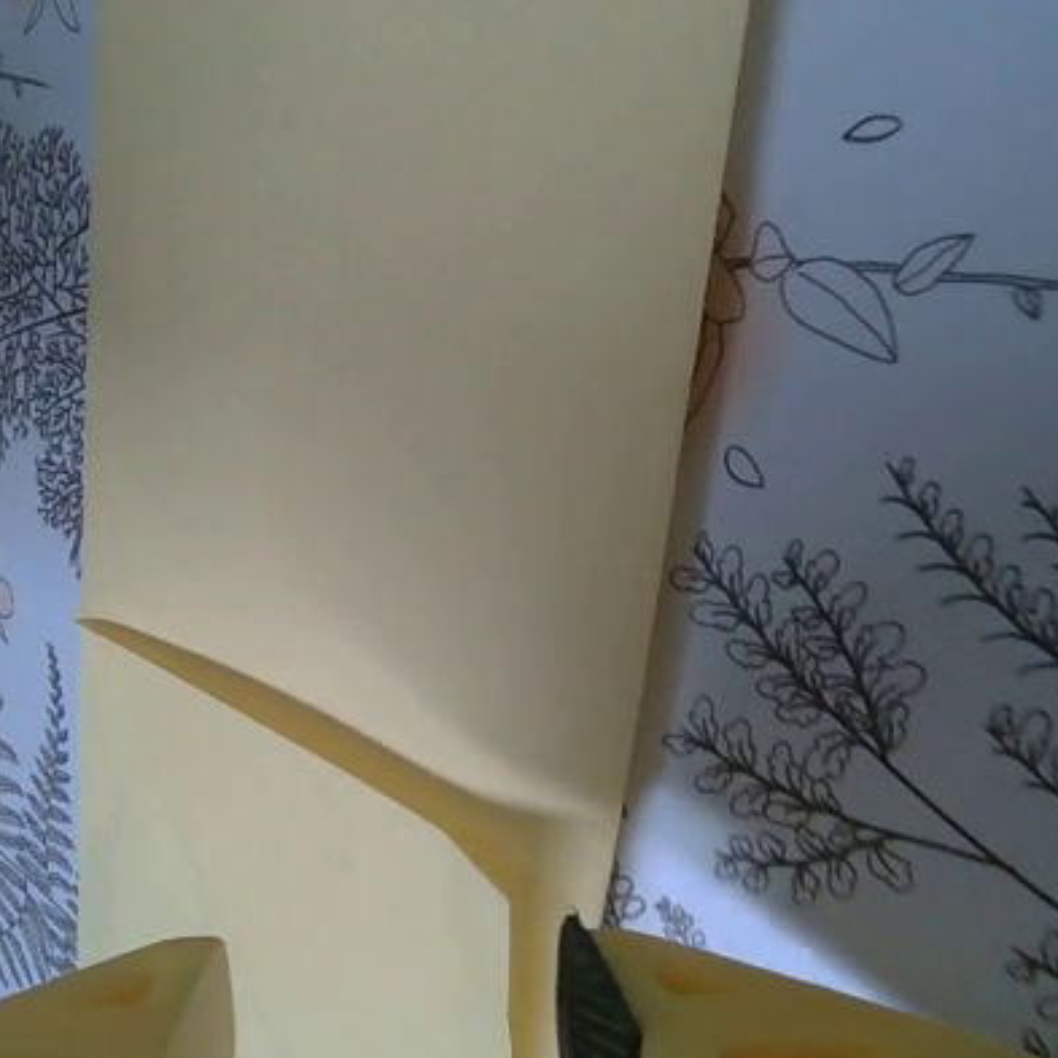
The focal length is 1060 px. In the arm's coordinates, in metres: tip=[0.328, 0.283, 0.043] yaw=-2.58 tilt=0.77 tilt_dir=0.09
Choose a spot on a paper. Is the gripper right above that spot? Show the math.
Paper: at (410, 176)
Where the gripper would land: (573, 878)
Error right in the picture: about -0.020 m
Error up in the picture: about 0.077 m
Picture right, in the arm's axes = (cos(yaw), sin(yaw)) = (cos(-2.58), sin(-2.58)) = (-0.846, -0.533)
Picture up, in the arm's axes = (-sin(yaw), cos(yaw)) = (0.533, -0.846)
Move = error right * picture right + error up * picture up = -0.020 * (-0.846, -0.533) + 0.077 * (0.533, -0.846) = (0.058, -0.054) m
New position = tip + move = (0.328, 0.283) + (0.058, -0.054) = (0.386, 0.229) m
Distance to move = sqrt(0.058^2 + (-0.054)^2) = 0.079 m
Lined up (within 0.02 m)? 0.079 >= 0.02, so no
